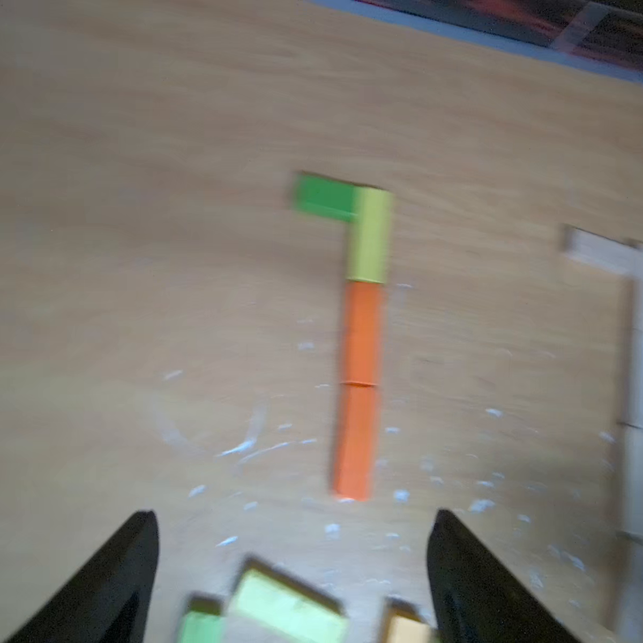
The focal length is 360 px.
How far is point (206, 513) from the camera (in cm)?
30.0
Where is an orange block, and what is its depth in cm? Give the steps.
Pixel: (360, 398)
Edges: (337, 441), (375, 443)
Size in the image = √((375 − 337)² + (443 − 441)²) = 38 px
Physical size ≈ 3.4 cm
Depth = focal length × physical size ÷ size in the image = 360 × 3.4 ÷ 38 = 32.2 cm
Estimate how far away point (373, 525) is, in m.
0.315
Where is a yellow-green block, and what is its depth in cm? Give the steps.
Pixel: (371, 224)
Edges: (366, 281), (372, 188)
Size in the image = √((372 − 366)² + (281 − 188)²) = 93 px
Physical size ≈ 8.9 cm
Depth = focal length × physical size ÷ size in the image = 360 × 8.9 ÷ 93 = 34.5 cm
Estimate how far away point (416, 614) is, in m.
0.307
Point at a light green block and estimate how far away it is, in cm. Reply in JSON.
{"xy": [210, 621], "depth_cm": 27.4}
